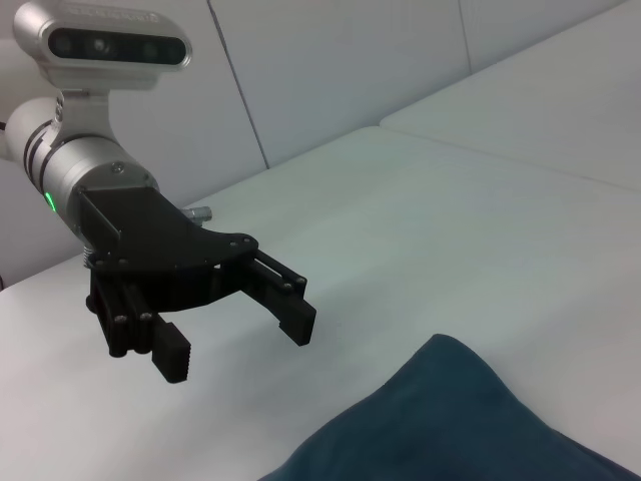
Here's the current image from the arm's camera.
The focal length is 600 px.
The point at (241, 384) — depth? Roughly is fine. About 47 centimetres
Where along the depth axis is the point at (454, 72), counting from the camera? Roughly is fine. About 99 centimetres
Looking at this photo, what's the depth of the point at (467, 335)? Roughly is fine. About 44 centimetres
I want to know how far the point at (297, 287) is from the camera. Roughly is fine. About 33 centimetres
What is the distance between the camera and the point at (238, 142)? Roughly is fine. About 89 centimetres
How much further from the camera does the point at (578, 149) appear to be than the point at (594, 420)? Roughly is fine. About 30 centimetres
what's the real distance the point at (467, 335) to the point at (594, 420)
Roughly is fine. About 11 centimetres
